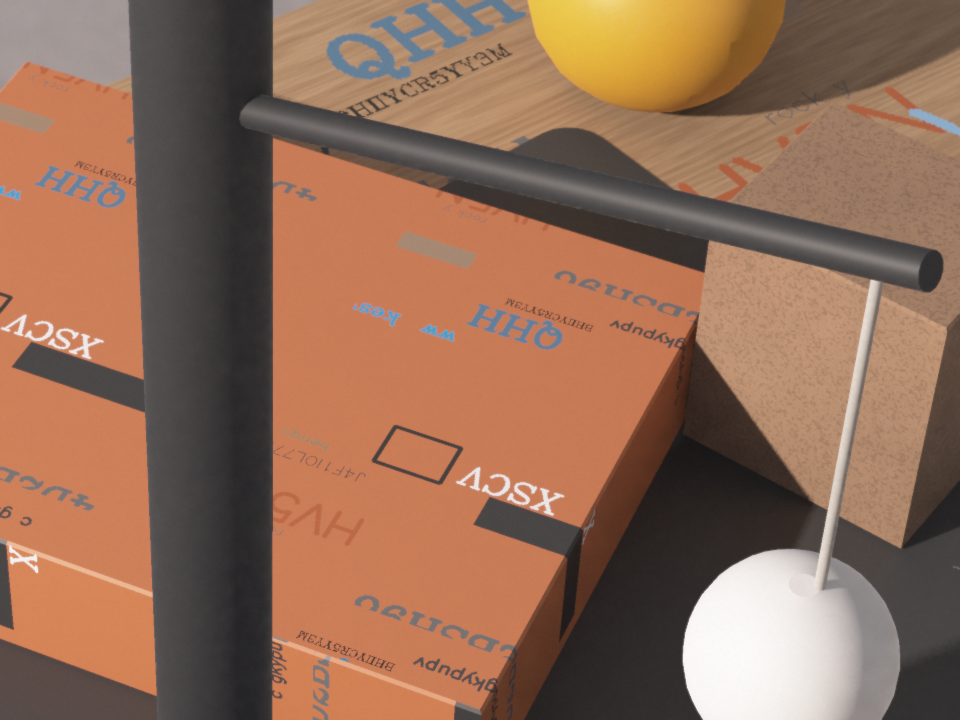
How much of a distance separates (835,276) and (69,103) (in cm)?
23.8

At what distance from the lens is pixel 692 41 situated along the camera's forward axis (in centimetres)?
89.4

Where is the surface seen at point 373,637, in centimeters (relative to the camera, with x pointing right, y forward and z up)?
(-2.6, 72.7, -6.7)

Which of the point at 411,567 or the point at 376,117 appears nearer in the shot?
the point at 411,567

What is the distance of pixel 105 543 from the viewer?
2.444 feet

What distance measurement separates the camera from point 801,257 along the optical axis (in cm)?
43.2

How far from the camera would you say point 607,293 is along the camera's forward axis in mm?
820

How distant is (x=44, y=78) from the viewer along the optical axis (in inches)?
34.47

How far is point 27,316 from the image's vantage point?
2.633ft

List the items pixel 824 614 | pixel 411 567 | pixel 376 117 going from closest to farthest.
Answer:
pixel 824 614 < pixel 411 567 < pixel 376 117

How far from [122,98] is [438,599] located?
8.31 inches

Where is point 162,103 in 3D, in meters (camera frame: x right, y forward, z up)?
(-0.053, 0.506, 0.043)

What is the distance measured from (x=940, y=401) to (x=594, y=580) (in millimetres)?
101

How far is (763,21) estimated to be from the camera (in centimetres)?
90.6

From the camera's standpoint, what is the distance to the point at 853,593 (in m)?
0.47

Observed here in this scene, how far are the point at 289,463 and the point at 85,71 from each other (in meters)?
0.53

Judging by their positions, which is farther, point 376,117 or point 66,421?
point 376,117

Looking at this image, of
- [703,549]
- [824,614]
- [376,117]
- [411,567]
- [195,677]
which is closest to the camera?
[824,614]

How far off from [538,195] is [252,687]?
18.3 centimetres

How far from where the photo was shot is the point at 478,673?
721 mm

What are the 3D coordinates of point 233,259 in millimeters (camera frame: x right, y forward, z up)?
(-43, 530, 18)

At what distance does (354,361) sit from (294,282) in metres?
0.04
